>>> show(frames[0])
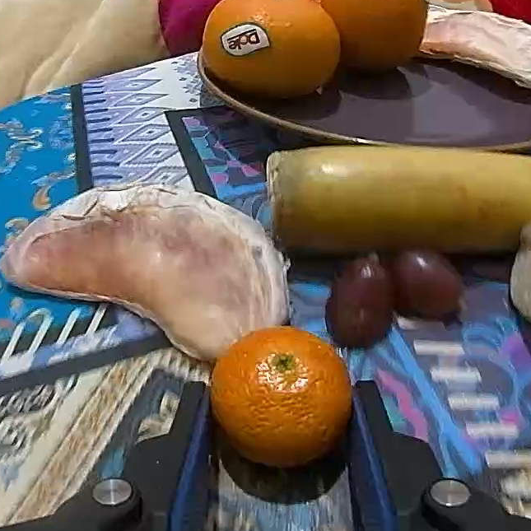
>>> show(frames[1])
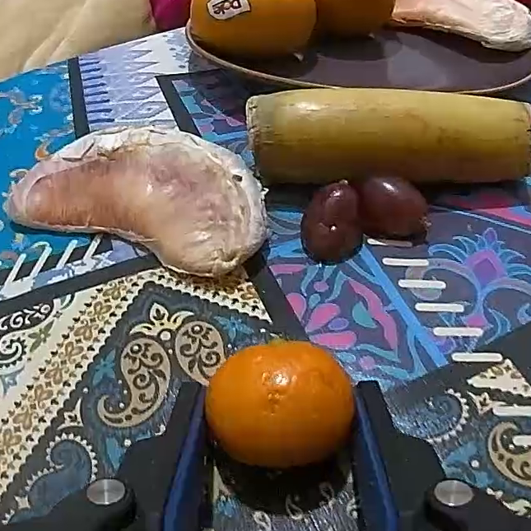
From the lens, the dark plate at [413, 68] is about 9.6 in away.
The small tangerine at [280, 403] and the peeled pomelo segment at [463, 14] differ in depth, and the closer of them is the small tangerine.
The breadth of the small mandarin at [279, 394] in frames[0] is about 1.2 in.
